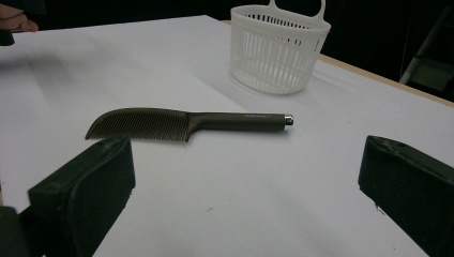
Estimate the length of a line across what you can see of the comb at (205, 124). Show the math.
Actual span: about 20.8 cm
Edge pixels: (93, 122), (284, 127)
Span in pixels = sqrt((284 - 93)^2 + (127 - 122)^2) = 191 px
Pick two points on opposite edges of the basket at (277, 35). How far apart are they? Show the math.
Actual span: about 12.2 cm
Edge pixels: (231, 47), (320, 47)
Span in pixels = 320 - 231 = 89 px
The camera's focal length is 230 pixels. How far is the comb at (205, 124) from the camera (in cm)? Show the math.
Distance from the camera = focal length * actual span / span in pixels = 230 * 20.8 / 191 = 25.0 cm
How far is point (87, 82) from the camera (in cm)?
32.7
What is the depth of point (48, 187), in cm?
5.2
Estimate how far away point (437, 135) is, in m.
0.290
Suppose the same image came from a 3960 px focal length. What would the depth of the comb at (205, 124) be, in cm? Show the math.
Distance from the camera = focal length * actual span / span in pixels = 3960 * 20.8 / 191 = 431.2 cm
